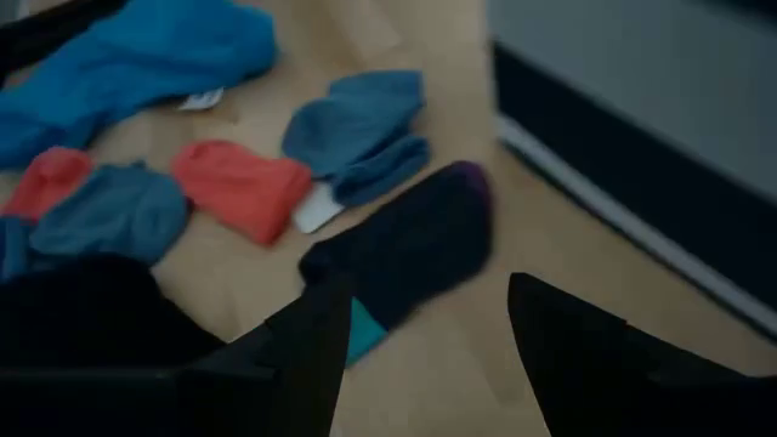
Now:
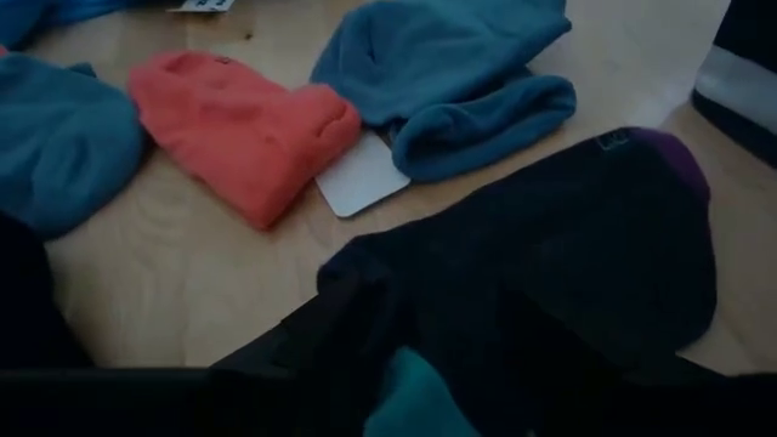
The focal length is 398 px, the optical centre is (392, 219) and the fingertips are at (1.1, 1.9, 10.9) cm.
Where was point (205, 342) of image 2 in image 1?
[246, 310]
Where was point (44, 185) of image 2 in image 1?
[139, 237]
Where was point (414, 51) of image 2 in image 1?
[337, 130]
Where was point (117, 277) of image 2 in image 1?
[191, 282]
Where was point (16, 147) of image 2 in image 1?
[116, 218]
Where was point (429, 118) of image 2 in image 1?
[347, 173]
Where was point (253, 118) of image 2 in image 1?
[250, 183]
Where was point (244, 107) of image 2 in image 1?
[245, 176]
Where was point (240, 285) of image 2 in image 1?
[257, 278]
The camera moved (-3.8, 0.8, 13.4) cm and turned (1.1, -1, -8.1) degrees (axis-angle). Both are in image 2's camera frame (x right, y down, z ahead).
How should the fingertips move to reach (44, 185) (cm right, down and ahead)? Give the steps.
In image 1: (139, 237)
Lens distortion: small
With the camera's turn undone = (139, 237) rotated by (-1.1, 1, 8.1) degrees = (148, 209)
Parallax in x = 148 - 44 = 104 px
Pixels from centre = 148 - 392 = -244 px
Depth = (focal length × move right - pixels from centre × move ahead) / parallax = (398 × (-3.8) - (-244) × 13.4) / 104 = (-1512.4 - (-3269.6)) / 104 = 1757.2 / 104 = 16.9 cm
Right of the camera ≈ -15.0 cm
Down from the camera ≈ -1.5 cm
Offset = (right, down, depth) - fingertips = (-15.0, -1.5, 16.9) - (1.1, 1.9, 10.9) = (-16.1, -3.4, 6.0) cm
Between the fingers? no
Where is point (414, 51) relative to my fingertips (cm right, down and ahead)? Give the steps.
In image 1: (337, 130)
Lens distortion: small
With the camera's turn undone = (337, 130) rotated by (-1.1, 1, 8.1) degrees = (357, 132)
Parallax in y = 132 - 51 = 81 px
Pixels from centre = 132 - 219 = -87 px
Depth = (focal length × move down - pixels from centre × move ahead) / parallax = (398 × 0.8 - (-87) × 13.4) / 81 = (318.4 - (-1165.8)) / 81 = 1484.2 / 81 = 18.3 cm
Right of the camera = (x - centre x) × depth / focal length = (414 - 392) × 18.3 / 398 = 1.0 cm
Down from the camera = (y - centre y) × depth / focal length = (51 - 219) × 18.3 / 398 = -7.7 cm
Offset = (right, down, depth) - fingertips = (1.0, -7.7, 18.3) - (1.1, 1.9, 10.9) = (-0.1, -9.6, 7.4) cm
Between the fingers? no
